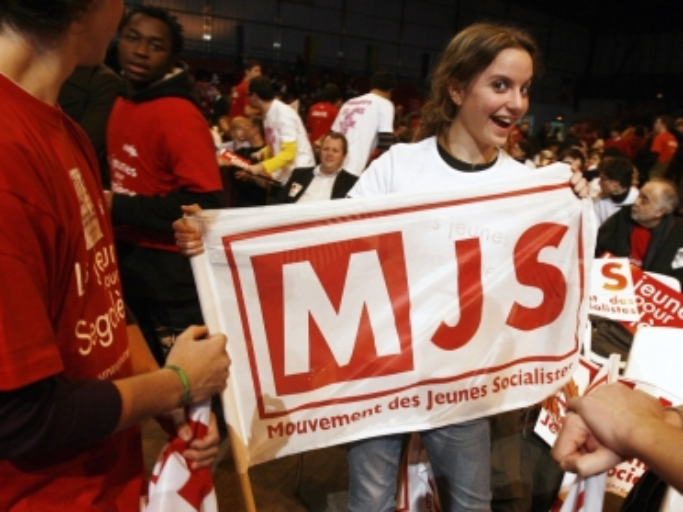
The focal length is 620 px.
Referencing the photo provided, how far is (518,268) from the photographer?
2.14m

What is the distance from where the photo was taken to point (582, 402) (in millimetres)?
1073

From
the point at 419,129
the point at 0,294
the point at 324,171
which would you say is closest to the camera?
the point at 0,294

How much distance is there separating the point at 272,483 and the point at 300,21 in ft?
69.4

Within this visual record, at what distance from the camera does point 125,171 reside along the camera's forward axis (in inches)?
114

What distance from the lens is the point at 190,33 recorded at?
2079 centimetres

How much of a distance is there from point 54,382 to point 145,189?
199 centimetres

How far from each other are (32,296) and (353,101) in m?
5.52

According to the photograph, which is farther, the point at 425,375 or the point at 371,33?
the point at 371,33

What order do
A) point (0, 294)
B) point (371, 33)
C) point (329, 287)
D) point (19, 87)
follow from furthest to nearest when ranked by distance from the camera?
point (371, 33) → point (329, 287) → point (19, 87) → point (0, 294)

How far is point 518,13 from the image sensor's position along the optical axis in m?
25.4

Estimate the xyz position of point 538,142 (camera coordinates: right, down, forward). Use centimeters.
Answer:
(358, -205, 1105)

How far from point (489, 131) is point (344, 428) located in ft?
3.68

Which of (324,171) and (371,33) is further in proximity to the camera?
(371,33)

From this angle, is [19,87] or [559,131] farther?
[559,131]

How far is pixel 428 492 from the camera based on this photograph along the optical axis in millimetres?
2509

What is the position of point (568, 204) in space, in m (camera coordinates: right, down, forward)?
(0.83, -0.19, 2.21)

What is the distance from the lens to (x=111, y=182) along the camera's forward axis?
3.11 meters

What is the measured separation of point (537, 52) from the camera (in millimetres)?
2280

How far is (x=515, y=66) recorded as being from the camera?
2.11 meters

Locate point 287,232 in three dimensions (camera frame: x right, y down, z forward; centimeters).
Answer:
(-17, -7, 196)

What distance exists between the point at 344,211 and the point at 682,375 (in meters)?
1.76

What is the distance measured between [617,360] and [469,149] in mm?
976
